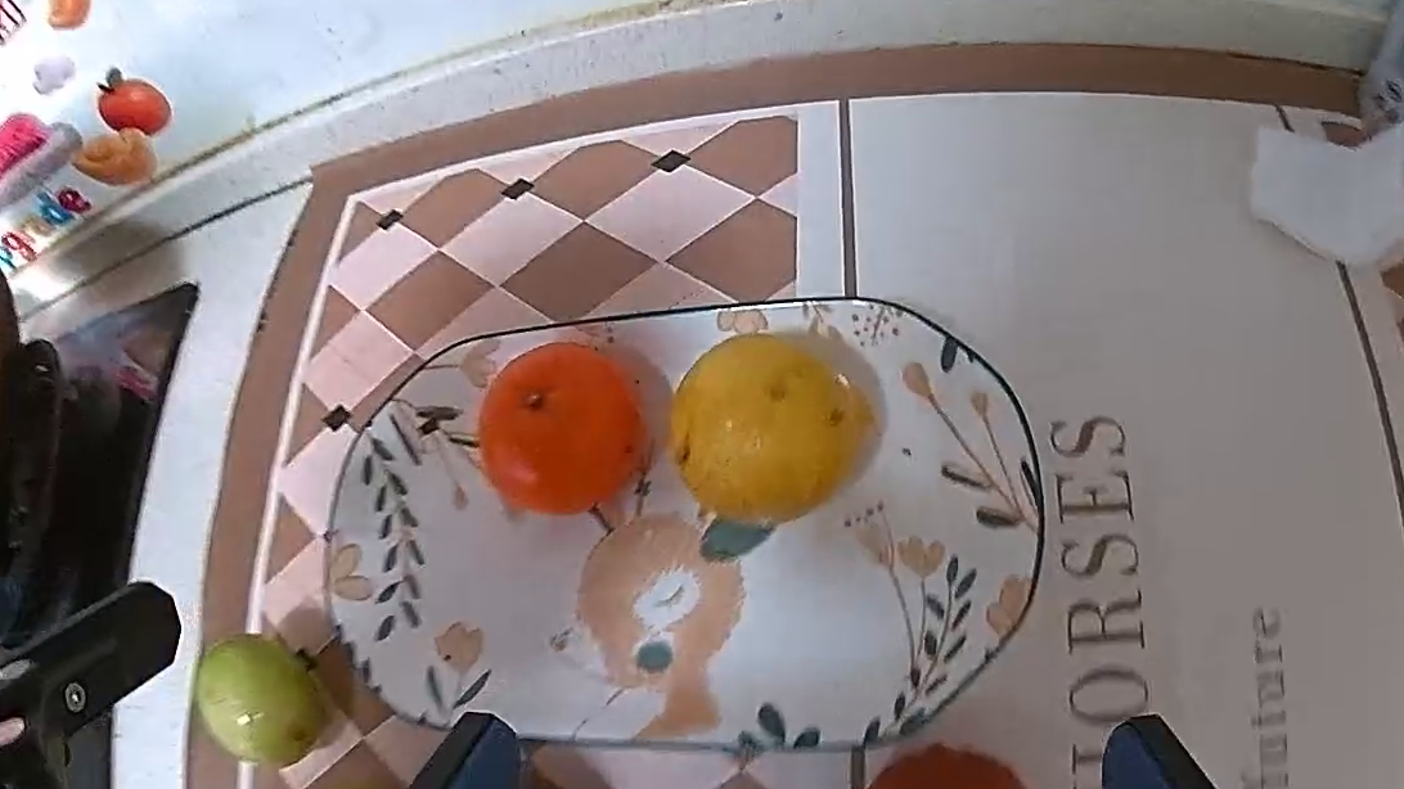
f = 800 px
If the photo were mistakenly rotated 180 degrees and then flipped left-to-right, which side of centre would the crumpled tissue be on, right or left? right
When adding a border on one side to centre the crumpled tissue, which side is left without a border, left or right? left
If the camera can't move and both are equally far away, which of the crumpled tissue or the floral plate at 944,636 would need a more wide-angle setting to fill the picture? the floral plate
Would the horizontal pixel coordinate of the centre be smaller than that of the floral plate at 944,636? yes
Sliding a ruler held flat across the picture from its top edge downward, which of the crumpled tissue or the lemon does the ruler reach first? the crumpled tissue
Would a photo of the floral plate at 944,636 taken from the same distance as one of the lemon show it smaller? no
